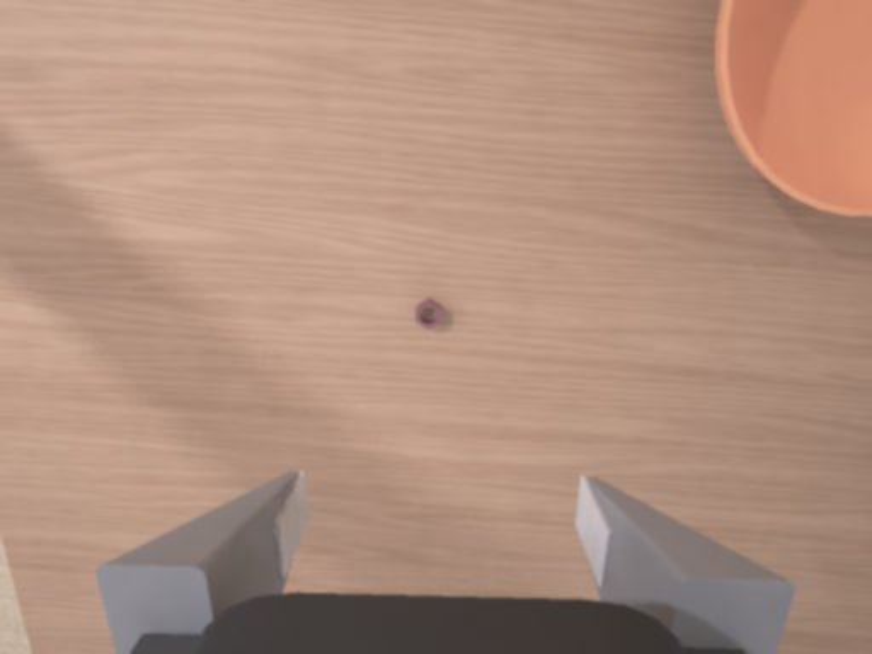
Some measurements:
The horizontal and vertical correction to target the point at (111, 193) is 19.9 cm to the left and 7.1 cm up.
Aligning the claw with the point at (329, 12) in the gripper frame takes 6.2 cm to the left and 16.4 cm up.
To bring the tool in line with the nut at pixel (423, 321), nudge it left.
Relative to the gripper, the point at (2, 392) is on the left.
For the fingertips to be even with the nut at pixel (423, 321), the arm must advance 18.1 cm.
